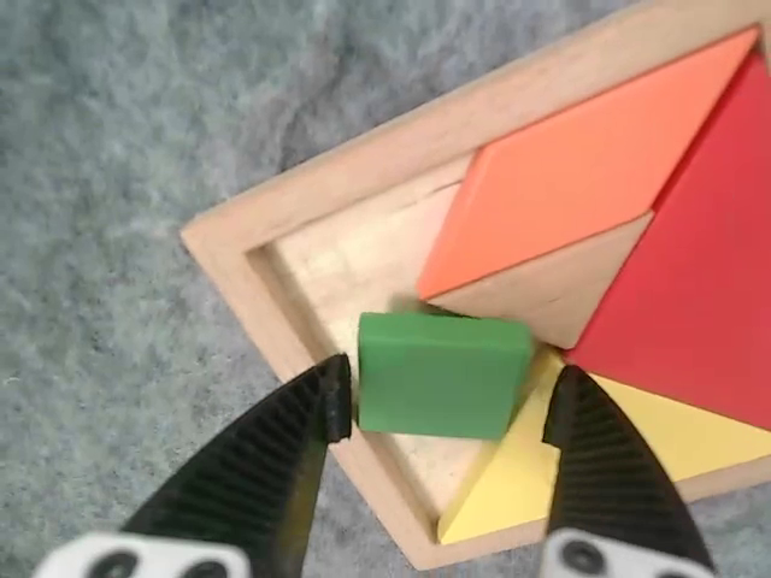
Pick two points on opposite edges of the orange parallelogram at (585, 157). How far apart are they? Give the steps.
Physical size ≈ 2.5 cm
Endpoints: (565, 111), (616, 226)
Apparent size = √((616 − 565)² + (226 − 111)²) = 126 px
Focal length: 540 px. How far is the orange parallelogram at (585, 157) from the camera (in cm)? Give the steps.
Distance = focal length × physical size ÷ apparent size = 540 × 2.5 ÷ 126 = 10.7 cm
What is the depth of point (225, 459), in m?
0.09
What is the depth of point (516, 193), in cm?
10.5
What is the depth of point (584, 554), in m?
0.07
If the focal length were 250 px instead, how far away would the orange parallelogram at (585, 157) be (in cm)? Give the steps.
Distance = focal length × physical size ÷ apparent size = 250 × 2.5 ÷ 126 = 5.0 cm
